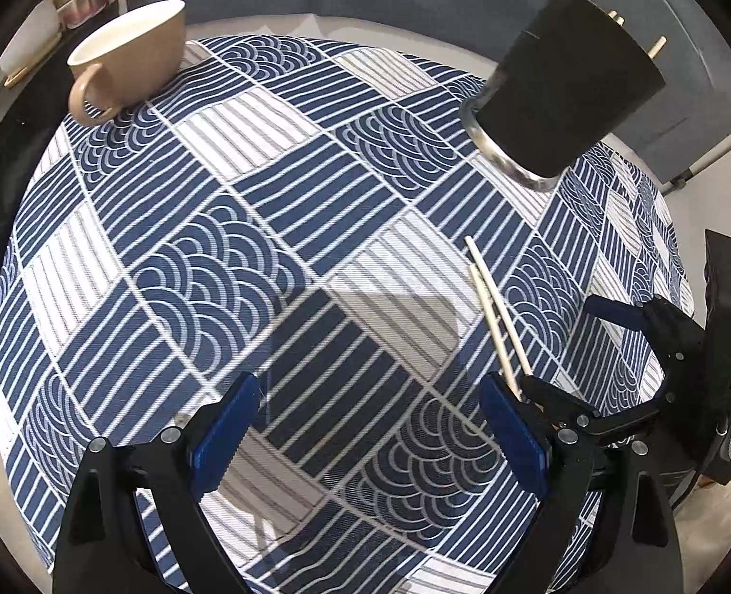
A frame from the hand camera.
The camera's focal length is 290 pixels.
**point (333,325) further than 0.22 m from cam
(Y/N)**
N

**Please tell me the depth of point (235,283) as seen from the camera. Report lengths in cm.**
13.0 cm

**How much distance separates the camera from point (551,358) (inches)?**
6.6 in

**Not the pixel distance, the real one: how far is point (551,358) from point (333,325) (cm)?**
14.8 cm

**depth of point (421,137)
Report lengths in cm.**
18.9 cm

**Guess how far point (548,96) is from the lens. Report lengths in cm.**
13.6 cm

